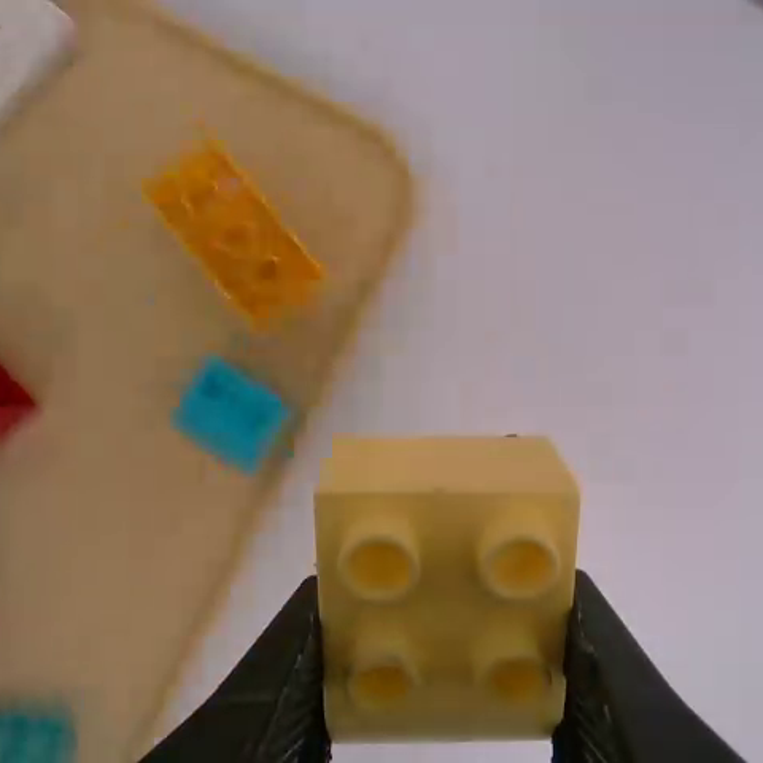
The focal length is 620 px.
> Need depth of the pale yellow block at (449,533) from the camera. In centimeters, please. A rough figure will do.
It's about 8 centimeters away.
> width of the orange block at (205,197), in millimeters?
It measures about 31 millimeters.
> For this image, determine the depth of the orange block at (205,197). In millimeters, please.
Around 213 millimeters.
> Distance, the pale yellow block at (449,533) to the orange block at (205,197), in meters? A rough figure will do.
About 0.17 meters, straight-line.
